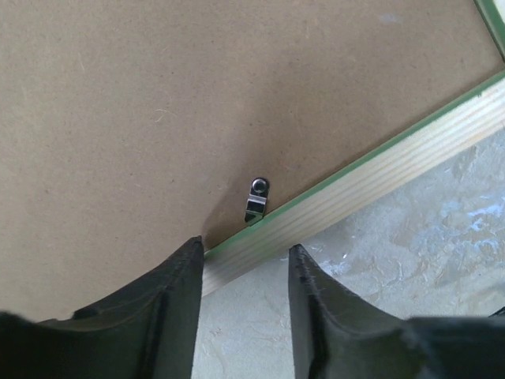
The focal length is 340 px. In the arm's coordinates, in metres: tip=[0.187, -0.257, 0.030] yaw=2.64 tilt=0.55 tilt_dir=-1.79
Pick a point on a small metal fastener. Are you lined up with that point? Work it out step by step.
Small metal fastener: at (259, 191)
Spot straight below the gripper: (249, 244)
Error right in the picture ≈ 0.004 m
Error up in the picture ≈ 0.025 m
Picture right, in the arm's axes = (cos(yaw), sin(yaw)) = (cos(2.64), sin(2.64)) = (-0.877, 0.481)
Picture up, in the arm's axes = (-sin(yaw), cos(yaw)) = (-0.481, -0.877)
Move = error right × picture right + error up × picture up = 0.004 × (-0.877, 0.481) + 0.025 × (-0.481, -0.877) = (-0.016, -0.020) m
Goal = tip + move = (0.187, -0.257) + (-0.016, -0.020) = (0.171, -0.277) m
Distance to move = √((-0.016)² + (-0.020)²) = 0.026 m
Lined up (within 0.02 m)? 0.026 ≥ 0.02, so no
